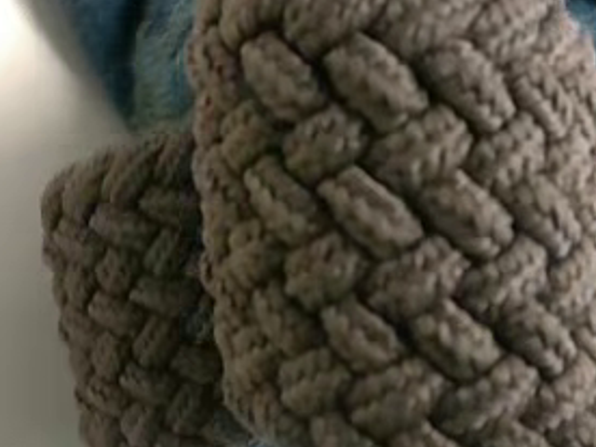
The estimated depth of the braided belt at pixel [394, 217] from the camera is 6 centimeters.
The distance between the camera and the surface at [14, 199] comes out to 12 centimeters.
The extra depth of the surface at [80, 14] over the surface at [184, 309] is 3 centimeters.
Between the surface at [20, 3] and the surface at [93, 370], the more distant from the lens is the surface at [20, 3].
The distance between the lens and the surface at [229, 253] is 6 centimeters.
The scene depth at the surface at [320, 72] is 6 centimeters.
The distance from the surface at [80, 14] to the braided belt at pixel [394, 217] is 8 centimeters.
